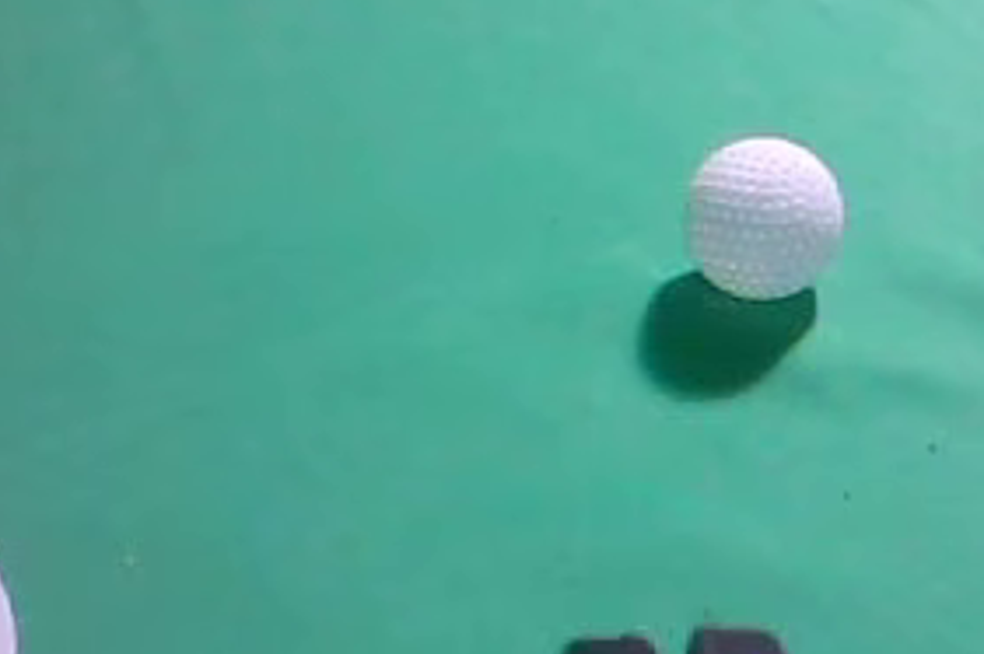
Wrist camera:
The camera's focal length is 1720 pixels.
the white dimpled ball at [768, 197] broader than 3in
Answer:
no
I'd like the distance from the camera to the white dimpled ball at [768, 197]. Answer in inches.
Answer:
16.2
